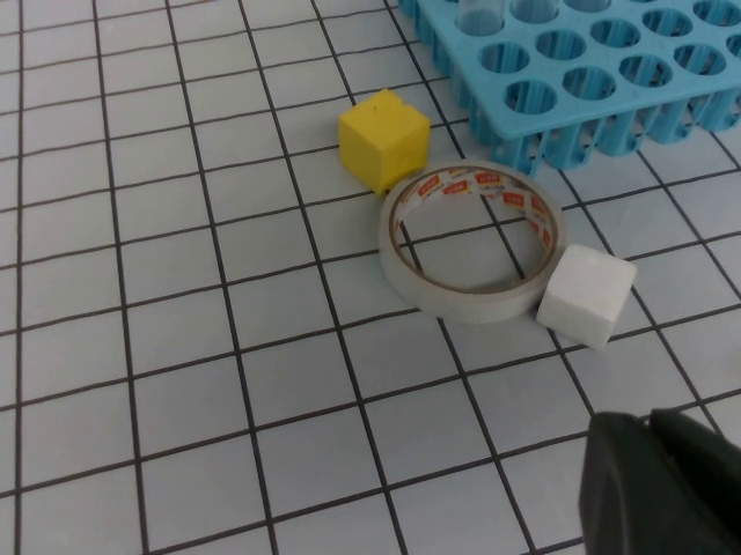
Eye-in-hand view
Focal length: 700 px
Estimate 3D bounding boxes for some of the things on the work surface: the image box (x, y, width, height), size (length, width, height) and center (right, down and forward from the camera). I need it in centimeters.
1. white cube: [537, 245, 100, 104], [3.5, 3.4, 2.9], [10.3, 1.1, 34.0] cm
2. roll of tape: [379, 161, 188, 163], [9.6, 9.2, 2.0], [5.1, -1.9, 36.9] cm
3. yellow cube: [339, 89, 92, 105], [4.0, 3.8, 3.9], [0.8, -7.2, 39.8] cm

